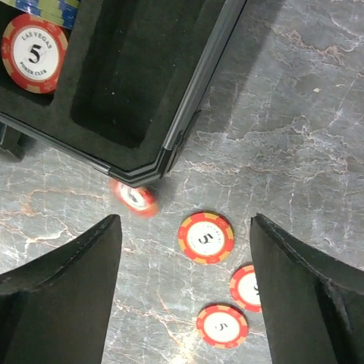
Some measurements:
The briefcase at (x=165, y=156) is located 1.4 in from the end effector's fingertips.
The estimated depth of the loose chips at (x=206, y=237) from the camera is 9.1 in.
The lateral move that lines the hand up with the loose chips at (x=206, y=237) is 0.6 in to the right.
